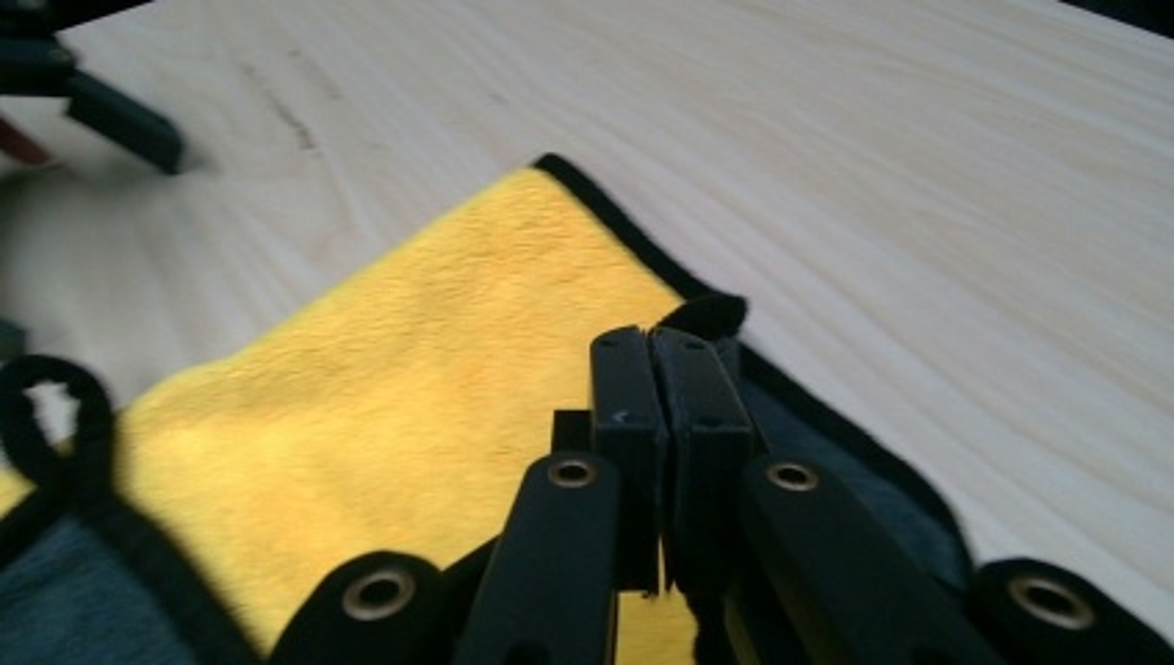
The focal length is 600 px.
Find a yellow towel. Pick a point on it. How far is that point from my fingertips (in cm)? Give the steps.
Where the fingertips would meet: at (633, 367), depth: about 11.2 cm
Yellow towel: at (344, 444), depth: about 16.7 cm
Forward = object depth - fingertip depth = 16.7 - 11.2 = 5.5 cm
Right of the fingertips: about -7.6 cm
Down from the fingertips: about 2.5 cm
Distance = sqrt(forward^2 + right^2 + down^2) = sqrt(5.5^2 + (-7.6)^2 + 2.5^2) = 9.7 cm
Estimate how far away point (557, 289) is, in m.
0.19
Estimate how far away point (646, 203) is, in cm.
22.9
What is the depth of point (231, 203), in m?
0.24
